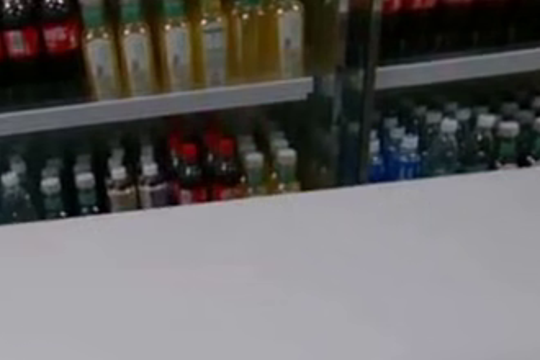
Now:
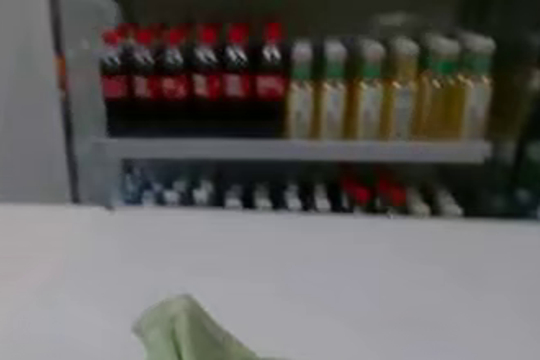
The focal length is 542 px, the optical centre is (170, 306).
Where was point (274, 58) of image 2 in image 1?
[55, 2]
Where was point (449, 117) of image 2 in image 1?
[264, 52]
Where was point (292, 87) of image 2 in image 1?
[87, 37]
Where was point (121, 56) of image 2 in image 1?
out of view
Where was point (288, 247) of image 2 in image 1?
[31, 283]
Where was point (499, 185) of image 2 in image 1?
[327, 118]
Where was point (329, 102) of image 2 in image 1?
[132, 50]
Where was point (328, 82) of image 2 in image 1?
[127, 27]
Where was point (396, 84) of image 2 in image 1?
[203, 21]
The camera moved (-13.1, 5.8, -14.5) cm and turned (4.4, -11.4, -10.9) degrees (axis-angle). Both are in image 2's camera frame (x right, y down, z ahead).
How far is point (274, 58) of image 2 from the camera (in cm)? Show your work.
Same point in image 1: (55, 2)
Lens distortion: small
Corrected for the turn = (55, 2) rotated by (-4.4, 11.4, 10.9) degrees = (219, 52)
Disparity in x = 219 - 274 = -55 px
Pixels from centre = 219 - 170 = 49 px
Depth = (focal length * move right - pixels from centre * move ahead) / disparity = (542 * (-13.1) - 49 * (-14.5)) / (-55) = (-7100.2 - (-710.5)) / (-55) = -6389.7 / (-55) = 116.2 cm
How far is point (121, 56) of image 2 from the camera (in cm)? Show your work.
Same point in image 1: out of view, so can't triangulate
Depth by eye ≈ 122.0 cm
